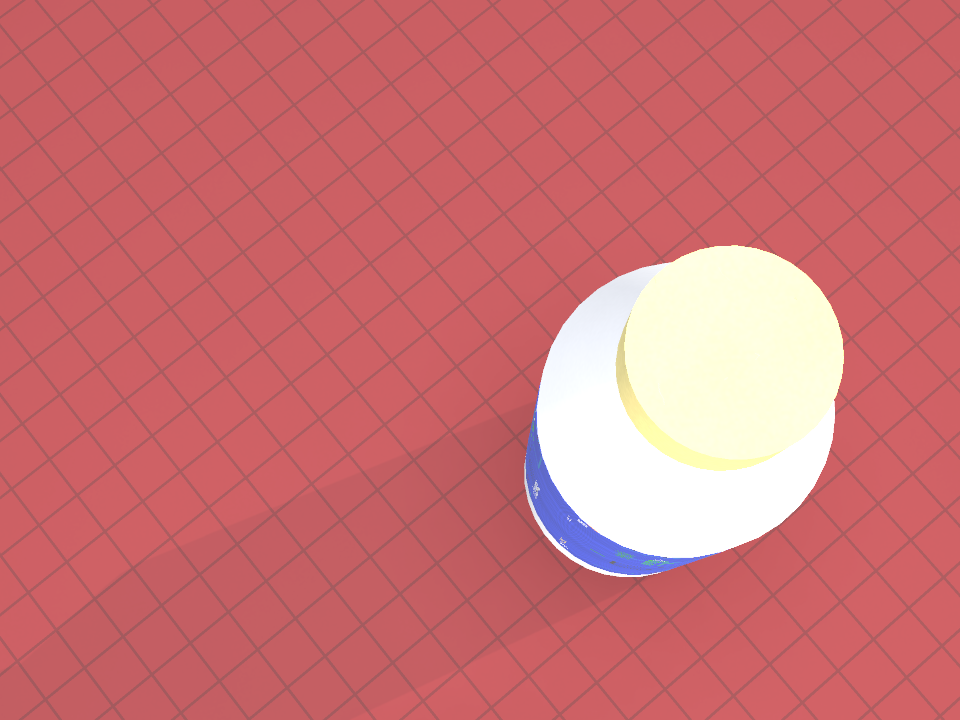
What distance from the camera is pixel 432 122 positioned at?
0.342m

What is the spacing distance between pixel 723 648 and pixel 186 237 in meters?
0.166

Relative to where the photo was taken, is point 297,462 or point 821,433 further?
point 297,462

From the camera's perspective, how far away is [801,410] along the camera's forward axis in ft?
0.593

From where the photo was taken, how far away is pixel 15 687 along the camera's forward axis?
31.5 centimetres

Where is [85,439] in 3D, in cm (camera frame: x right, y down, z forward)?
(-9.7, 1.9, 32.6)

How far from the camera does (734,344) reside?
0.599ft

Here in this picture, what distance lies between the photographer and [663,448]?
0.190 m

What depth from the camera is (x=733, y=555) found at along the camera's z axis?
32.0 cm

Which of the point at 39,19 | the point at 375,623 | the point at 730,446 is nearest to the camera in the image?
the point at 730,446

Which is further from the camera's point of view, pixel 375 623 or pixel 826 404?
pixel 375 623

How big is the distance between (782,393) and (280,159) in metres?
0.192

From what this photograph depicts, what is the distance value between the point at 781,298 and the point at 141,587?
19.3cm

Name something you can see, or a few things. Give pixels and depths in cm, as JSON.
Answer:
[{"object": "bottle", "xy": [683, 411], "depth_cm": 18.1}]

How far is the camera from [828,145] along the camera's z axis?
34.0 centimetres

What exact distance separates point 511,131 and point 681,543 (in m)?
0.154

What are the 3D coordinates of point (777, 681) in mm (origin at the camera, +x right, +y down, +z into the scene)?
(70, 76, 314)

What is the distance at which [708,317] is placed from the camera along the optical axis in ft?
0.602
